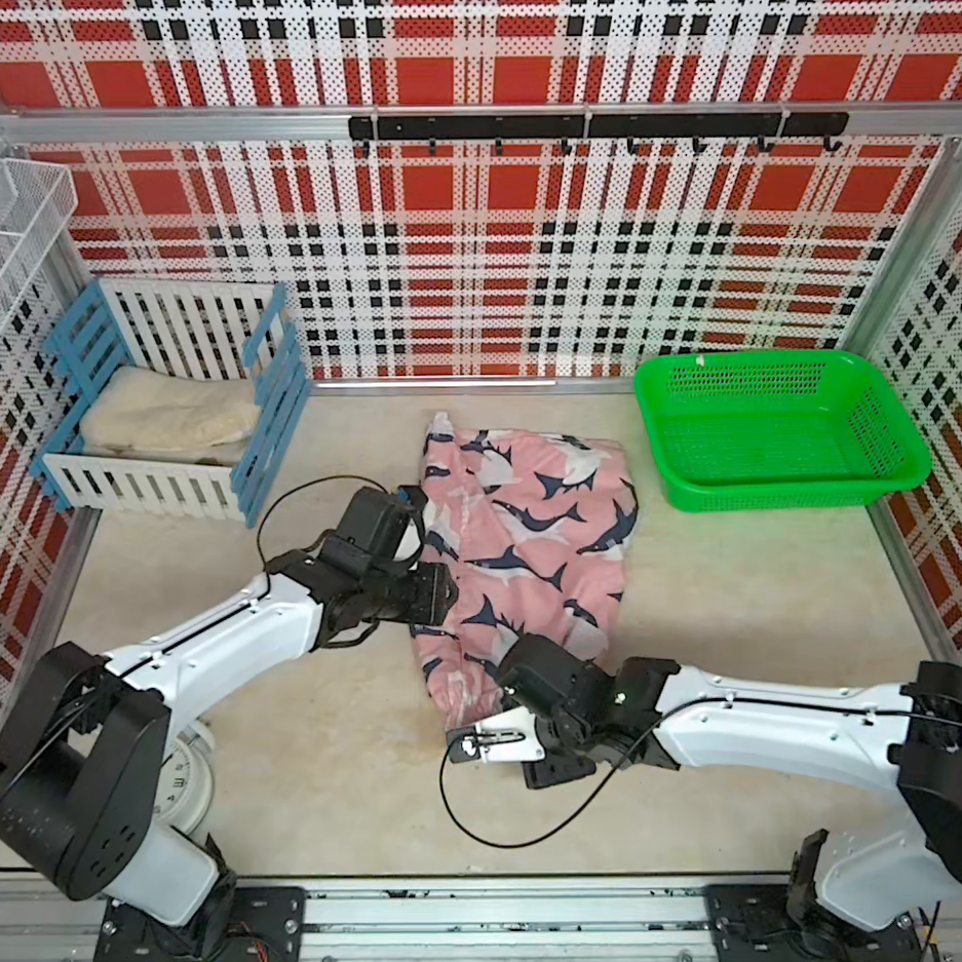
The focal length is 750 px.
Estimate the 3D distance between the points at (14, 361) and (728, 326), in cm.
104.6
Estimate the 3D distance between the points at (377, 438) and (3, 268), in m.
0.54
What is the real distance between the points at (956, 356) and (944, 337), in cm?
4.3
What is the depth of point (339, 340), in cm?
124.3
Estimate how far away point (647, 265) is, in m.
1.12
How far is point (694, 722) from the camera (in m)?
0.56
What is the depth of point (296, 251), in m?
1.10
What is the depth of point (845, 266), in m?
1.10
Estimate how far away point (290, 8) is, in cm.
83.2
